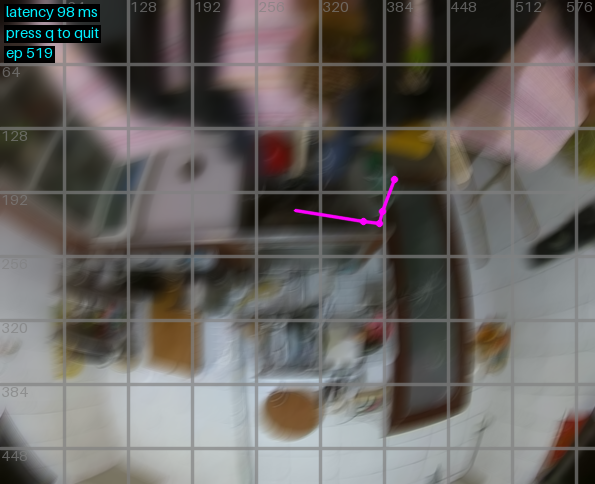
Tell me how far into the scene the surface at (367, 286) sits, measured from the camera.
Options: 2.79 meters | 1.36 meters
1.36 meters
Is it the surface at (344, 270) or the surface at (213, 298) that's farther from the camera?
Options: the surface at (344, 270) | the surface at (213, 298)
the surface at (344, 270)
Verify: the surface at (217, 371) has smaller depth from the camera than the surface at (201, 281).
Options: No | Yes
No
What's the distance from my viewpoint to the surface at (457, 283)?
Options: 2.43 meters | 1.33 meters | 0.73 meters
1.33 meters
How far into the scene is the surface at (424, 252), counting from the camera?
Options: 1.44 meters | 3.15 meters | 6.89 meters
1.44 meters
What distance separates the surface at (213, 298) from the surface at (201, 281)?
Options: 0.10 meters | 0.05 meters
0.10 meters
